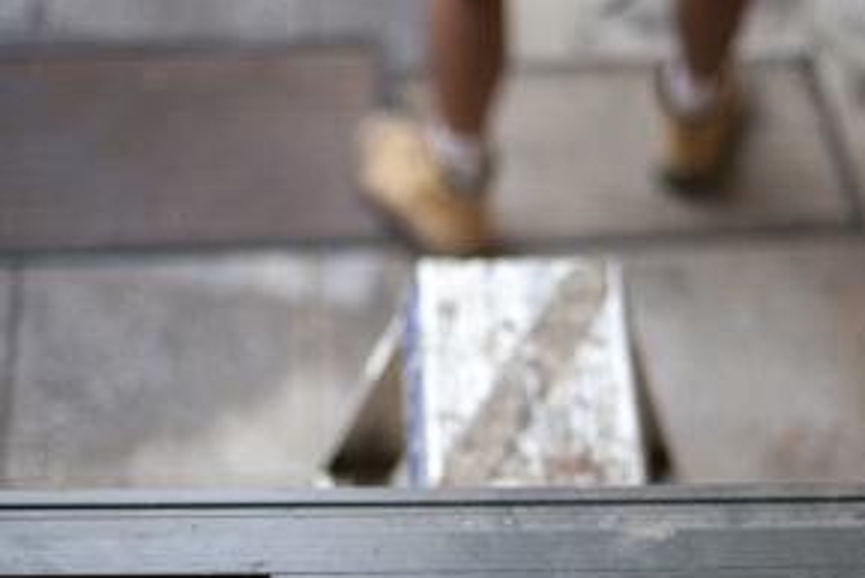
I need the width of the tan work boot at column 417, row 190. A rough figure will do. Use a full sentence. The real width of the tan work boot at column 417, row 190 is roughly 11 centimetres.
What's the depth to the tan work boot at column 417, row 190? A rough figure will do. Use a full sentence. The range from the camera to the tan work boot at column 417, row 190 is 383 centimetres.
